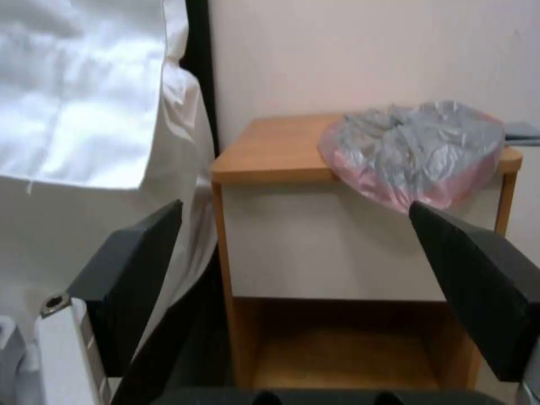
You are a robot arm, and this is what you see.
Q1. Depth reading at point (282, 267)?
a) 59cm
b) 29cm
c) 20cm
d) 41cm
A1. d

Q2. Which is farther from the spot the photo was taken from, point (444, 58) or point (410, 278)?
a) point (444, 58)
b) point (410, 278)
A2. a

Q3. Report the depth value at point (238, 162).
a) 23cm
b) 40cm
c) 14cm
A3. b

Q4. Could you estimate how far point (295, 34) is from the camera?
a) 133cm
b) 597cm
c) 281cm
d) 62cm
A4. d

